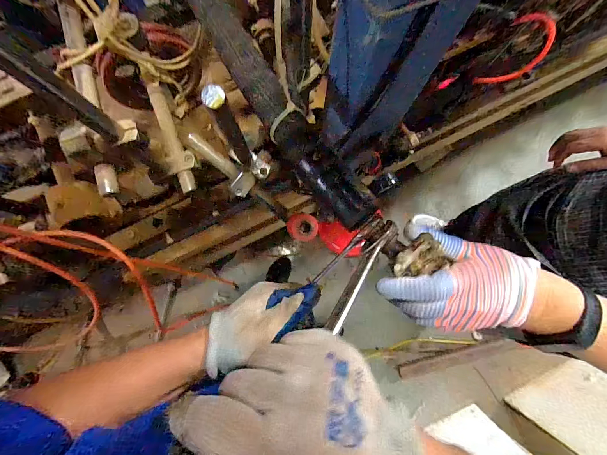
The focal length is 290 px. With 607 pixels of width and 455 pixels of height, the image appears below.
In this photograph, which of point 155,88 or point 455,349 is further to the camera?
point 455,349

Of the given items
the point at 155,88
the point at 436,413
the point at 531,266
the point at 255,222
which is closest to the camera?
the point at 531,266

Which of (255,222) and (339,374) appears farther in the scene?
(255,222)

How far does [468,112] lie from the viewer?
36.22 inches

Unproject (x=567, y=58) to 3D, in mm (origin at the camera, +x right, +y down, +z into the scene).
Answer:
(833, -534, 916)

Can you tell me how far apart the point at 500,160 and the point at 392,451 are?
1.567 m

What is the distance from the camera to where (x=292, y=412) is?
14.0cm

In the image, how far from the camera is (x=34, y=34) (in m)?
0.547

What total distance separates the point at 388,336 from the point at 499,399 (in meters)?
0.539

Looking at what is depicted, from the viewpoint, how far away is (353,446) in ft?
0.462

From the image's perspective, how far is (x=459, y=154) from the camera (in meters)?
1.372

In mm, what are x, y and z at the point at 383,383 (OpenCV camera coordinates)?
(354, 688, 1284)

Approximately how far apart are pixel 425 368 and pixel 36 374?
4.502 feet

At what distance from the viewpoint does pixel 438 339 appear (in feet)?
4.335

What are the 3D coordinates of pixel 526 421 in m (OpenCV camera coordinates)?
(0.920, 0.799, 1.200)

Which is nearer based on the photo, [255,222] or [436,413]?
[255,222]

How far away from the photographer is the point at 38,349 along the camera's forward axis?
0.698m

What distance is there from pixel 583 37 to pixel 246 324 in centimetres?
122.5

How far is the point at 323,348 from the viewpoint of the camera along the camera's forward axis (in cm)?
17.6

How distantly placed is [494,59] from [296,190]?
0.664 metres

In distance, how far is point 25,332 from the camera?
25.96 inches

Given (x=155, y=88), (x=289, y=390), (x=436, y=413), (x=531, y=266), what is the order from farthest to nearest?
(x=436, y=413) > (x=155, y=88) > (x=531, y=266) > (x=289, y=390)

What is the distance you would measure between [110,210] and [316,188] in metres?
0.452
